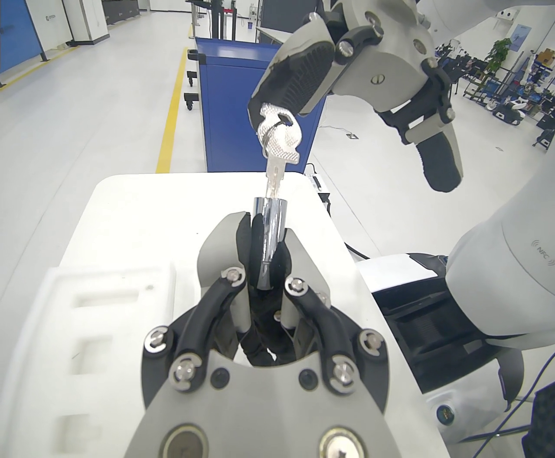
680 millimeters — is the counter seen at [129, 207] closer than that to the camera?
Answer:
yes
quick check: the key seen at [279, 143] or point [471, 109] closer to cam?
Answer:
the key seen at [279, 143]
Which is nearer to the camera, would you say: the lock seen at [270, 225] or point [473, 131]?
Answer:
the lock seen at [270, 225]
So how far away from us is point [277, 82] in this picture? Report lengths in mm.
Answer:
about 105 millimeters
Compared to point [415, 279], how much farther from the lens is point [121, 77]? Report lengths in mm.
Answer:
about 2009 millimeters
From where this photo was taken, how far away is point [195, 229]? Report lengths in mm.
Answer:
about 475 millimeters
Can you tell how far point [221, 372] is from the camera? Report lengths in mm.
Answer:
about 61 millimeters
